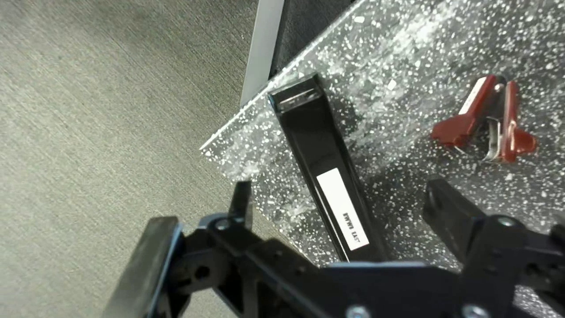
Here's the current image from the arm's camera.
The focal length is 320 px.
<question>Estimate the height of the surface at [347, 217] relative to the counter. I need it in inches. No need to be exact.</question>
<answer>1</answer>
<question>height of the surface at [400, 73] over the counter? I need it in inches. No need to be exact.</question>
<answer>0</answer>
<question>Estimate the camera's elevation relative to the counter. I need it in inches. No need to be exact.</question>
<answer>9</answer>
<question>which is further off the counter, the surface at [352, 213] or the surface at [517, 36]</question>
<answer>surface at [352, 213]</answer>
